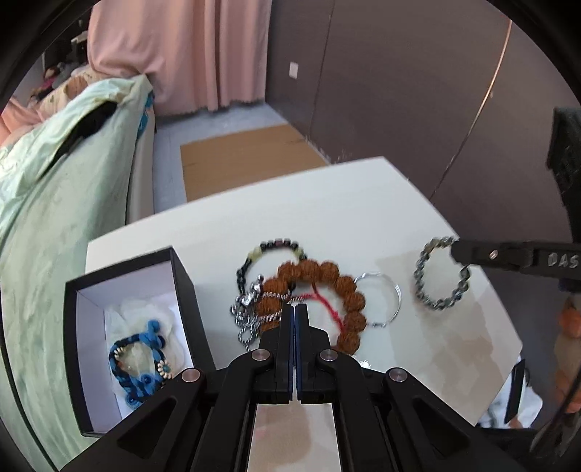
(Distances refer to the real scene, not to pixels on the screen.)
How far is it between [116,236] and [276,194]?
191 mm

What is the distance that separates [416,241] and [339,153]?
0.821 meters

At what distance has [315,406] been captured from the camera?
0.135 m

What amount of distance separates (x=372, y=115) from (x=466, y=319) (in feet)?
2.453

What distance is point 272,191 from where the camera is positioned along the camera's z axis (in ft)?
0.809

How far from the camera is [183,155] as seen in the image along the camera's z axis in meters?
0.976

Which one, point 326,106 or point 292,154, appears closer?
point 326,106

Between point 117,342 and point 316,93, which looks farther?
point 316,93

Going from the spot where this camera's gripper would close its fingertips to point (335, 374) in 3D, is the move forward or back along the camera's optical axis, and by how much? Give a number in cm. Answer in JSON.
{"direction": "back", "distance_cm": 6.4}

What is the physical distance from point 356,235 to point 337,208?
39 millimetres

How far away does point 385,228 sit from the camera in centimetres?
23.2

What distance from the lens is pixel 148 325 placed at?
142mm

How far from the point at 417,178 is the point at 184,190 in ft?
2.900

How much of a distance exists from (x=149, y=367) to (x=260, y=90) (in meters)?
1.660

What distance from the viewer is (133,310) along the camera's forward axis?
0.489 ft

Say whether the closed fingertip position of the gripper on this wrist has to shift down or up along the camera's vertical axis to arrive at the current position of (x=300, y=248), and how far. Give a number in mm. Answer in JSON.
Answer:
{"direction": "up", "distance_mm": 39}

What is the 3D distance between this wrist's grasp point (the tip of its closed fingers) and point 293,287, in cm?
5.0

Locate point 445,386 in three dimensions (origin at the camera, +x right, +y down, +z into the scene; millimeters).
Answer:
(139, 122, 140)

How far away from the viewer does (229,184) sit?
87.3cm

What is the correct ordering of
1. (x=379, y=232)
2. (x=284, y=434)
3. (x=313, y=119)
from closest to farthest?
(x=284, y=434) < (x=379, y=232) < (x=313, y=119)

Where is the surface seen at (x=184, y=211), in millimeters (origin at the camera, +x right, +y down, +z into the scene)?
(-117, -45, 220)

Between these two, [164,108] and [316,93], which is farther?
[164,108]

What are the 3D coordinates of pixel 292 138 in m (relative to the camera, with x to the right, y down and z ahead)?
(0.003, -0.625, 1.117)

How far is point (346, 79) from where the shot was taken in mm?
672

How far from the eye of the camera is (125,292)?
13.8 centimetres

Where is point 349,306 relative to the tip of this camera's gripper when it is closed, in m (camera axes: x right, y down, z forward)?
(0.045, 0.008, 0.039)

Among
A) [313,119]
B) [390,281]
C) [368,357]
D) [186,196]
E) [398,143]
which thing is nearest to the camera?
[368,357]
